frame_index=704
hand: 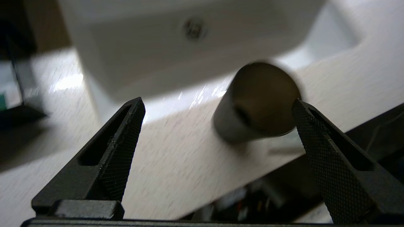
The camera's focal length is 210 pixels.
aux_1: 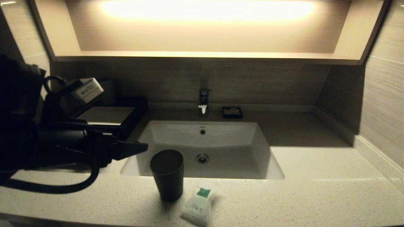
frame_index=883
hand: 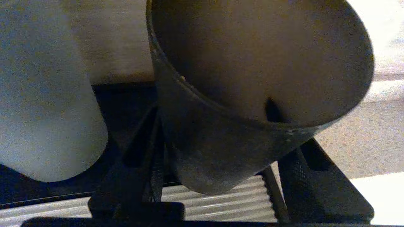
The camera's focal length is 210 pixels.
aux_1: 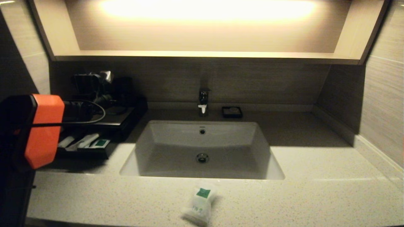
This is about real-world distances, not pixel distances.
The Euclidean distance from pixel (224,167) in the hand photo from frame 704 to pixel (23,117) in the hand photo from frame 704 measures 25.1 cm.
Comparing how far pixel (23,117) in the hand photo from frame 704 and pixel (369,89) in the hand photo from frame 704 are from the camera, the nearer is pixel (23,117) in the hand photo from frame 704.
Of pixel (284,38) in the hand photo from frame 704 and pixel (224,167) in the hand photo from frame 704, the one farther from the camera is pixel (284,38) in the hand photo from frame 704.
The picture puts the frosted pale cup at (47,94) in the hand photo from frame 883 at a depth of 9.3 cm.
